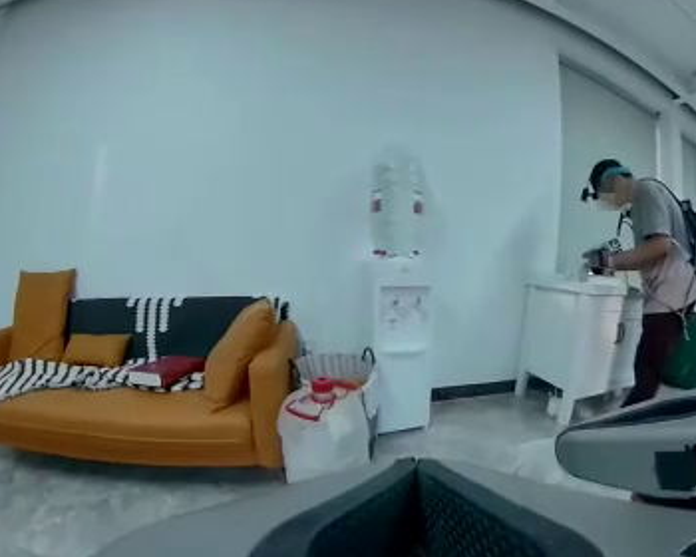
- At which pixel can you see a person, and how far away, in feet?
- (649,283), 3.1 feet
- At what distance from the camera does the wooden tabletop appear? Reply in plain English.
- I can't see the wooden tabletop here.
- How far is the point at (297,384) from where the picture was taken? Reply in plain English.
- Relative to the camera, the point at (297,384) sits at a depth of 3.6 feet.
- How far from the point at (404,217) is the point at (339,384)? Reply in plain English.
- The straight-line distance between the point at (339,384) and the point at (404,217) is 2.7 feet.
